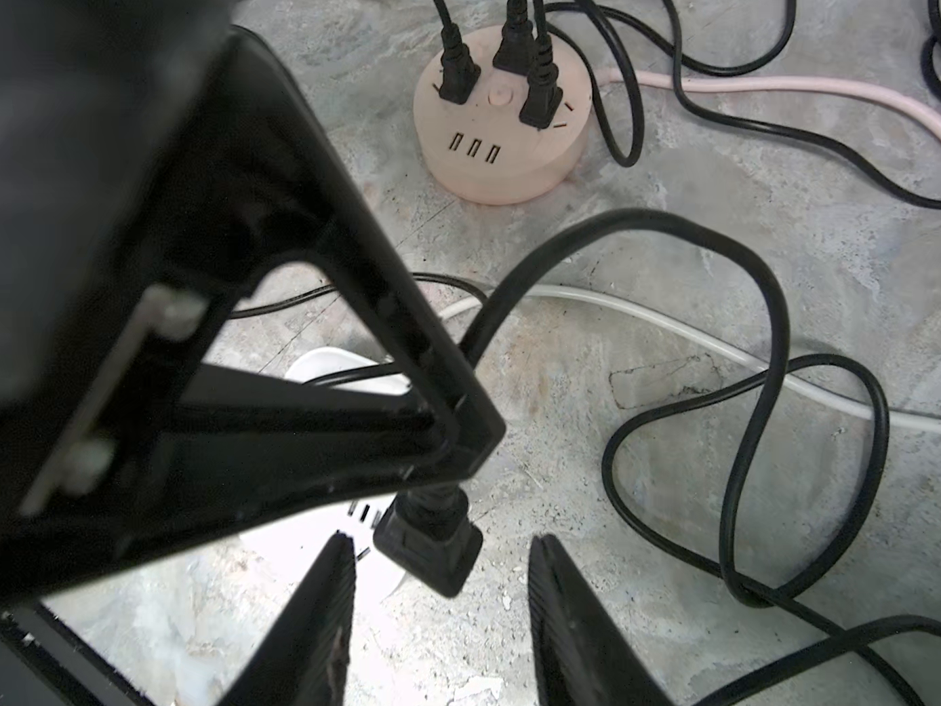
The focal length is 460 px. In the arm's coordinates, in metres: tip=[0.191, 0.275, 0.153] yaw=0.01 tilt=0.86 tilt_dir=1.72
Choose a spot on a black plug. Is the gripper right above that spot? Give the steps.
Black plug: at (462, 72)
Going straight down, the gripper lands at: (447, 554)
Gap right in the picture ≈ -0.001 m
Gap up in the picture ≈ 0.227 m
Picture right, in the arm's axes = (cos(yaw), sin(yaw)) = (cos(0.01), sin(0.01)) = (1.000, 0.010)
Picture up, in the arm's axes = (-sin(yaw), cos(yaw)) = (-0.010, 1.000)
Move = gap right × picture right + gap up × picture up = -0.001 × (1.000, 0.010) + 0.227 × (-0.010, 1.000) = (-0.003, 0.227) m
Target = tip + move = (0.191, 0.275) + (-0.003, 0.227) = (0.188, 0.502) m
Distance to move = √((-0.003)² + 0.227²) = 0.227 m
Lined up (within 0.02 m)? 0.227 ≥ 0.02, so no
